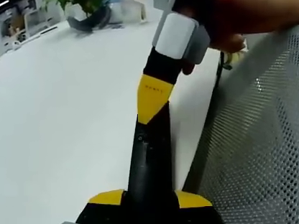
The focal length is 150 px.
Distance, the point at 221,21 to the smooth white counter seen at 42,145? Roughly is fine.
Answer:
My estimate is 24 centimeters.
What distance is the point at 221,21 from the camera at? Roughly is fine.
Answer:
Maybe 11 centimeters.
Need to know if the point at 98,122 is further from the camera than the point at 194,171.
Answer:
yes
The point at 111,179 and the smooth white counter seen at 42,145: which one is nearer to the camera?
Answer:
The point at 111,179 is the nearer one.
The point at 32,38 or the point at 202,145, which one's closer?
Answer:
Should be the point at 202,145.
